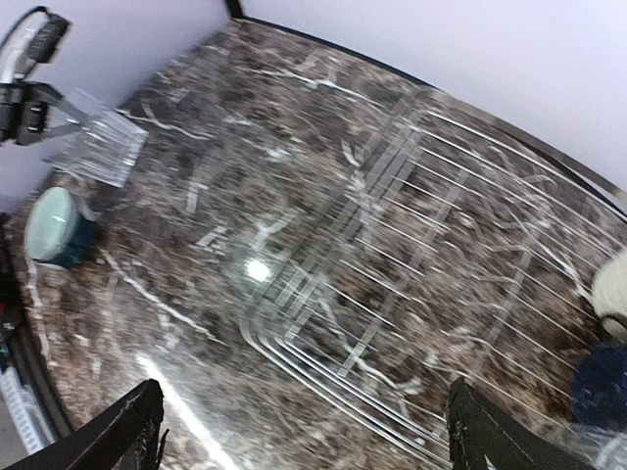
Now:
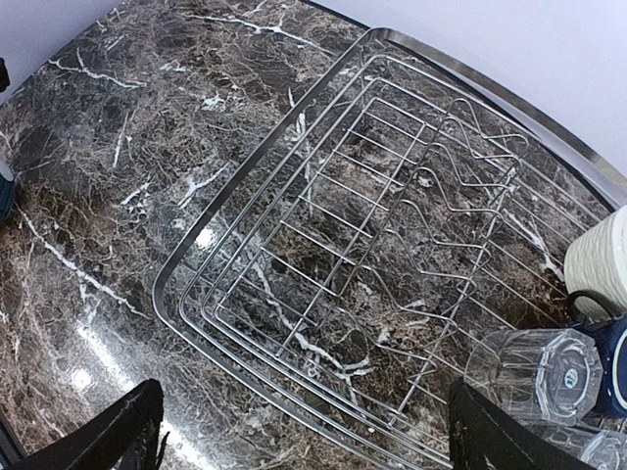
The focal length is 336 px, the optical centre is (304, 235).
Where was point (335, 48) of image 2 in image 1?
[383, 100]
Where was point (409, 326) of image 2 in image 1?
[454, 350]
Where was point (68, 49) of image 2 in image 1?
[133, 99]
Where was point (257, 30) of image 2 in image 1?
[311, 84]
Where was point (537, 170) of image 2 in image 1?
[567, 207]
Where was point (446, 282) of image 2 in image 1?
[486, 311]
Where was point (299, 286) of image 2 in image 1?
[359, 317]
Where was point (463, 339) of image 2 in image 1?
[502, 361]
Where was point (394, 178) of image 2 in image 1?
[440, 221]
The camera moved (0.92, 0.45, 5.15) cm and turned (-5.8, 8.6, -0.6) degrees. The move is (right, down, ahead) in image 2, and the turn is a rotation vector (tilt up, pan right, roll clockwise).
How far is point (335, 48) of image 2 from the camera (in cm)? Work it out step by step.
In image 1: (383, 100)
Lens distortion: too large to triangulate
Depth: about 40.6 cm
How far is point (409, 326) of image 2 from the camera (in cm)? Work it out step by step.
In image 1: (454, 350)
Lens distortion: too large to triangulate
Depth: about 28.6 cm
